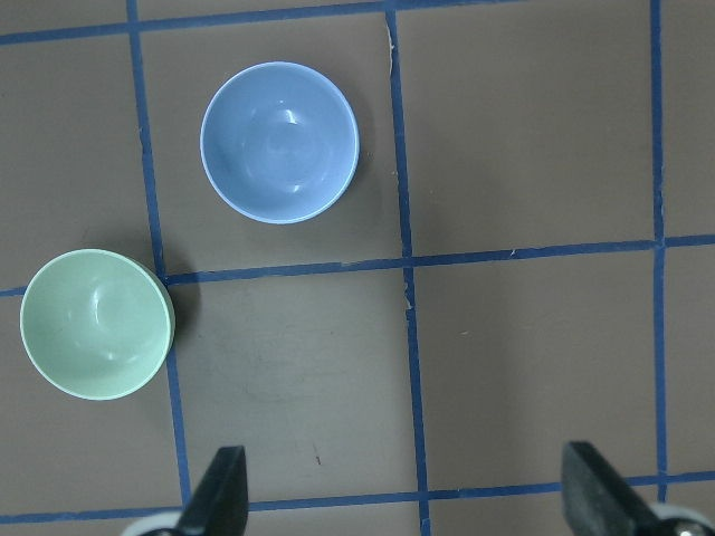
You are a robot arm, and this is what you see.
distance from fingertips to the green bowl @ column 95, row 312?
17.1 inches.
